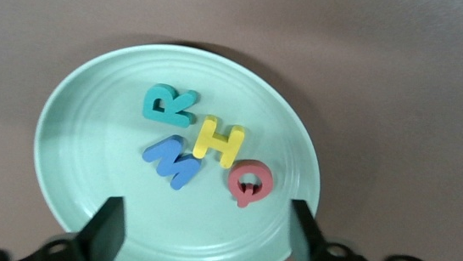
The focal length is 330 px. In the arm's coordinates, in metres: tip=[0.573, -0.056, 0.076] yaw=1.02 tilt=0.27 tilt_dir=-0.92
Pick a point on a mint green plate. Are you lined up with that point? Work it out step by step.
Mint green plate: pixel (192, 241)
Going straight down, the gripper lands at: (223, 151)
Offset right in the picture ≈ -0.028 m
Offset up in the picture ≈ -0.088 m
Picture right, in the arm's axes = (cos(yaw), sin(yaw)) = (cos(1.02), sin(1.02)) = (0.523, 0.852)
Picture up, in the arm's axes = (-sin(yaw), cos(yaw)) = (-0.852, 0.523)
Move = offset right · picture right + offset up · picture up = -0.028 · (0.523, 0.852) + (-0.088) · (-0.852, 0.523) = (0.060, -0.070) m
Goal = tip + move = (0.573, -0.056) + (0.060, -0.070) = (0.633, -0.126) m
Length of the move = √(0.060² + (-0.070)²) = 0.092 m
Lined up (within 0.02 m)? 0.092 ≥ 0.02, so no
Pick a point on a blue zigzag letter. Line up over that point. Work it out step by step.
Blue zigzag letter: pixel (185, 167)
Going straight down, the gripper lands at: (223, 151)
Offset right in the picture ≈ -0.028 m
Offset up in the picture ≈ -0.015 m
Picture right, in the arm's axes = (cos(yaw), sin(yaw)) = (cos(1.02), sin(1.02)) = (0.523, 0.852)
Picture up, in the arm's axes = (-sin(yaw), cos(yaw)) = (-0.852, 0.523)
Move = offset right · picture right + offset up · picture up = -0.028 · (0.523, 0.852) + (-0.015) · (-0.852, 0.523) = (-0.002, -0.032) m
Goal = tip + move = (0.573, -0.056) + (-0.002, -0.032) = (0.571, -0.088) m
Length of the move = √((-0.002)² + (-0.032)²) = 0.032 m
Lined up to begin with (within 0.02 m)? 0.032 ≥ 0.02, so no
